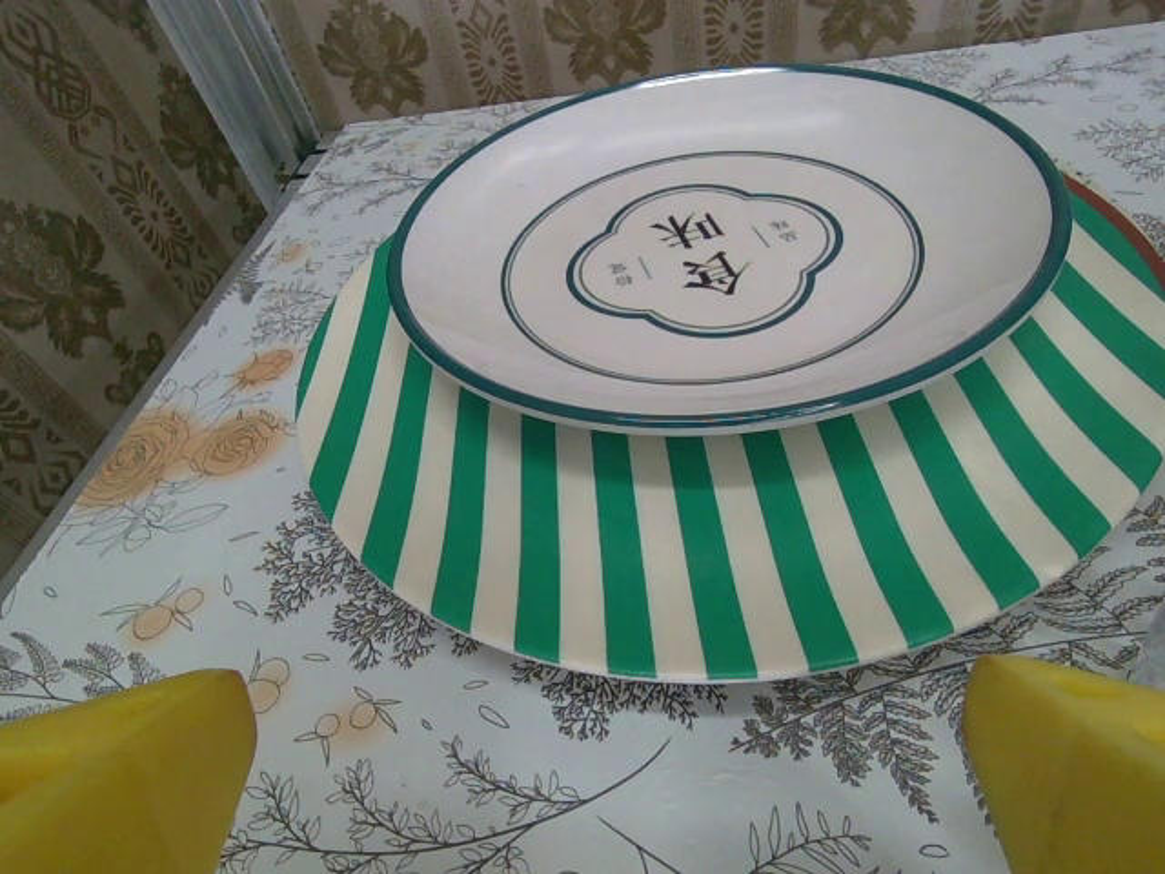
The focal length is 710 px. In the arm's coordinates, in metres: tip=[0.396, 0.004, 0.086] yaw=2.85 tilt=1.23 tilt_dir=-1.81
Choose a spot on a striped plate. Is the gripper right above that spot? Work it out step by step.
Striped plate: pixel (867, 536)
Going straight down, the gripper lands at: (657, 844)
Error right in the picture ≈ 0.054 m
Error up in the picture ≈ 0.054 m
Picture right, in the arm's axes = (cos(yaw), sin(yaw)) = (cos(2.85), sin(2.85)) = (-0.958, 0.287)
Picture up, in the arm's axes = (-sin(yaw), cos(yaw)) = (-0.287, -0.958)
Move = error right × picture right + error up × picture up = 0.054 × (-0.958, 0.287) + 0.054 × (-0.287, -0.958) = (-0.067, -0.036) m
New position = tip + move = (0.396, 0.004) + (-0.067, -0.036) = (0.329, -0.032) m
Distance to move = √((-0.067)² + (-0.036)²) = 0.076 m
Lined up (within 0.02 m)? 0.076 ≥ 0.02, so no
